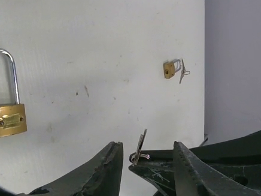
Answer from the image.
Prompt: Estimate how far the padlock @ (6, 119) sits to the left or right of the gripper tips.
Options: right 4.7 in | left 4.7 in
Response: left 4.7 in

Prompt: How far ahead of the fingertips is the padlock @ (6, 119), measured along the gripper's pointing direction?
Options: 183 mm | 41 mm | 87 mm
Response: 41 mm

